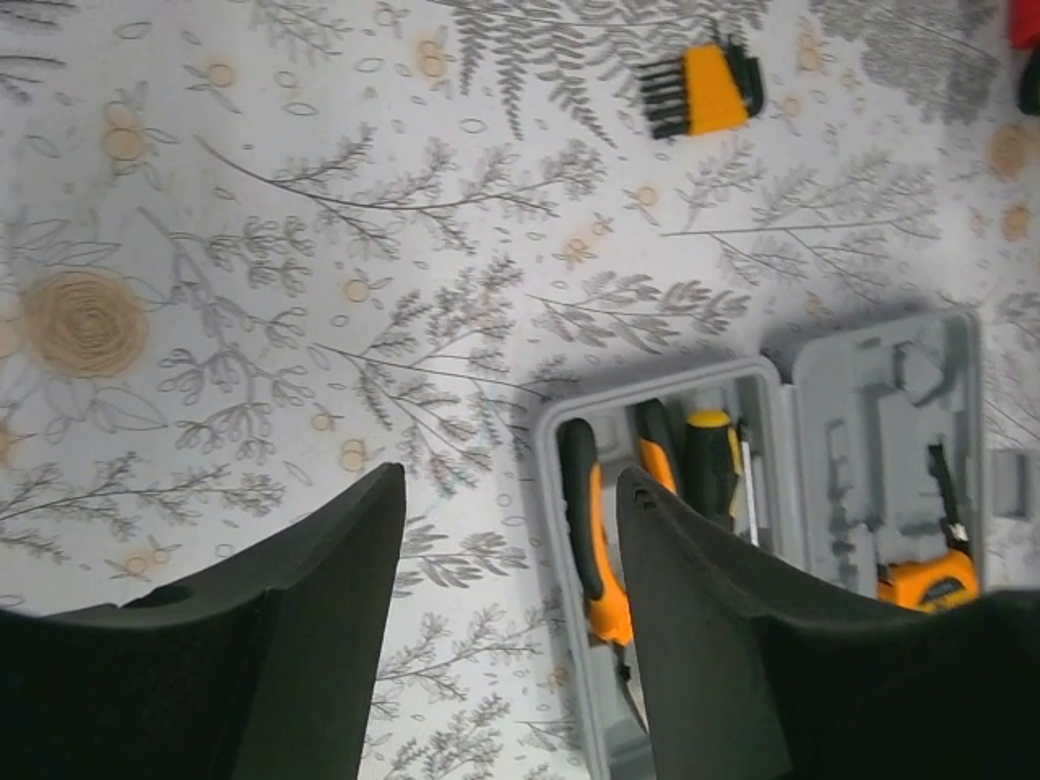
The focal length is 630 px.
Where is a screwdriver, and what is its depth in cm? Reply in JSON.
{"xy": [712, 446], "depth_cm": 27.6}
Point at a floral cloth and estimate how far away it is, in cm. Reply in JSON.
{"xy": [322, 236], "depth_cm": 24.6}
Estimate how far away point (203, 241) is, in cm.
23.3
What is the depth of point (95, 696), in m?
0.047
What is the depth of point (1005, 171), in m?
0.346
